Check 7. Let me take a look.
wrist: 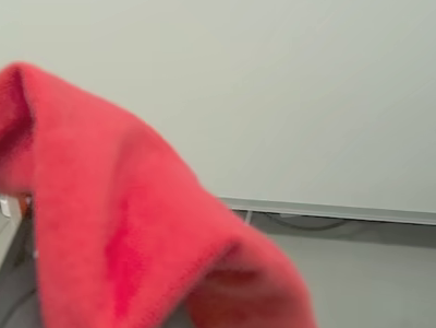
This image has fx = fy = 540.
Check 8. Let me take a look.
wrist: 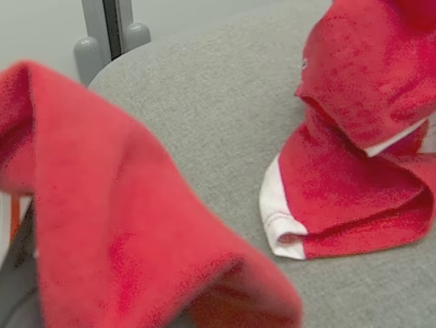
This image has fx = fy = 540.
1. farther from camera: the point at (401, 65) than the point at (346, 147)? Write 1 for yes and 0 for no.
0
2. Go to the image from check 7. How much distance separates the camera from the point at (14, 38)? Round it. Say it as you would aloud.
Sixty-eight centimetres
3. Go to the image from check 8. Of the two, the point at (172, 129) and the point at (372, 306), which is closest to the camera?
The point at (372, 306)
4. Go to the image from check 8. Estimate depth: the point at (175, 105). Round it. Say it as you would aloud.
Forty-one centimetres
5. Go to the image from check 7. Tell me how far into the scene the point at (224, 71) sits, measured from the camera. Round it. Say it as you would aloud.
Sixty-nine centimetres
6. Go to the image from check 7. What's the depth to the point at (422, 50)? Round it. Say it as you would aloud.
Sixty-five centimetres
